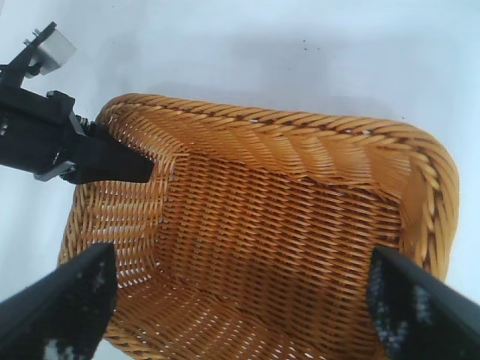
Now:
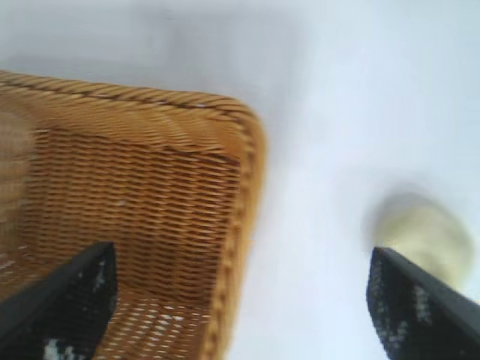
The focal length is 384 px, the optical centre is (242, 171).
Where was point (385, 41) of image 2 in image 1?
out of view
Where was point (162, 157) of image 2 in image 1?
[301, 189]
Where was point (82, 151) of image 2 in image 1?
[220, 175]
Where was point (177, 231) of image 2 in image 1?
[318, 270]
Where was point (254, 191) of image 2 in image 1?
[441, 237]
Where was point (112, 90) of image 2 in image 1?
[266, 114]
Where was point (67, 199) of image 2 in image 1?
[203, 222]
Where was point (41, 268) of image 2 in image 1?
[174, 290]
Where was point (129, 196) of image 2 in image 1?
[265, 225]
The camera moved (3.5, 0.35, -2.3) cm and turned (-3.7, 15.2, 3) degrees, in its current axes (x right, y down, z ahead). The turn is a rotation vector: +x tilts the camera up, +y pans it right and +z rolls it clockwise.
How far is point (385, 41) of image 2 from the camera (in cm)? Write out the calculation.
Match in image 1: out of view, so can't triangulate
Estimated depth: about 28.4 cm
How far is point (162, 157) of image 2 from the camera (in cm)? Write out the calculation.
Match in image 1: (301, 189)
Lens distortion: small
With the camera's turn undone = (301, 189) rotated by (3.7, -15.2, -3) degrees = (199, 164)
Parallax in x = 199 - 162 = 37 px
Pixels from centre = 199 - 242 = -43 px
Depth = (focal length * move right - pixels from centre * move ahead) / parallax = (384 * 3.5 - (-43) * (-2.3)) / 37 = (1344 - 98.9) / 37 = 1245.1 / 37 = 33.7 cm
